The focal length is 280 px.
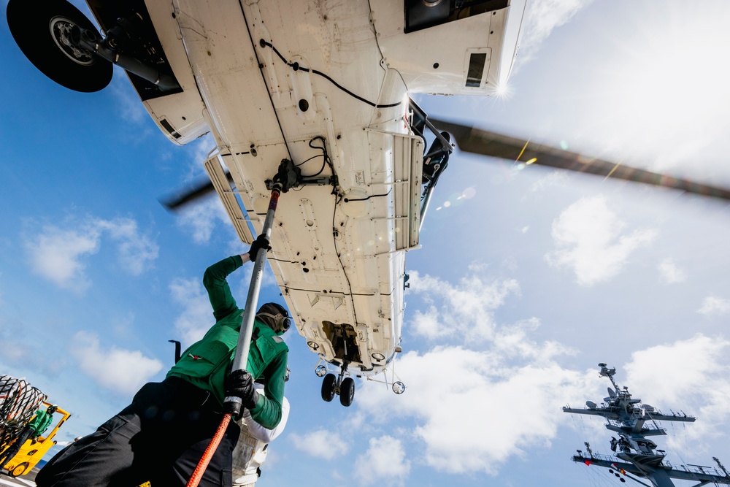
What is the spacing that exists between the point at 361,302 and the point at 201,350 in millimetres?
2968

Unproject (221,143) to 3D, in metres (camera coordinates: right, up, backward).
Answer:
(-1.86, 1.30, -3.58)

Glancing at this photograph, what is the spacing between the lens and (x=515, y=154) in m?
3.20

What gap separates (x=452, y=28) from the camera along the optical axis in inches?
102

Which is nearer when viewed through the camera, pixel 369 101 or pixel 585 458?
pixel 369 101

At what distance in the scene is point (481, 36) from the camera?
259cm

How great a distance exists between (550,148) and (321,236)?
9.98 feet

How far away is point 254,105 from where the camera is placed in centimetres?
318

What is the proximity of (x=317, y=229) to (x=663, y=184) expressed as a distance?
12.6 feet

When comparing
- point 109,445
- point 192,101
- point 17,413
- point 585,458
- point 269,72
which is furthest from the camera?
point 585,458

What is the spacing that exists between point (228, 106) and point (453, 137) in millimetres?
2849

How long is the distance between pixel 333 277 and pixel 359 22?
334 cm

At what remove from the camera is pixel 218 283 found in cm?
249

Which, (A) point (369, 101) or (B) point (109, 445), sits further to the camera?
(A) point (369, 101)

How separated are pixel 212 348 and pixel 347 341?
164 inches

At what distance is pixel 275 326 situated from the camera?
9.28 feet

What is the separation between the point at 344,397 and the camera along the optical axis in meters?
6.32

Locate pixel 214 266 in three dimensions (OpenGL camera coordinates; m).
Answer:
(-1.34, -0.21, -2.47)

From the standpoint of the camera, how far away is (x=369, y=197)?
12.0 feet

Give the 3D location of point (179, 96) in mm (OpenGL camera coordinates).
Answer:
(-2352, 1867, -3494)

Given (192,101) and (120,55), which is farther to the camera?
(192,101)

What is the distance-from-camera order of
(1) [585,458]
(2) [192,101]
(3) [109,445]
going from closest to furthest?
(3) [109,445] < (2) [192,101] < (1) [585,458]

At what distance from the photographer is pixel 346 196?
12.0 feet
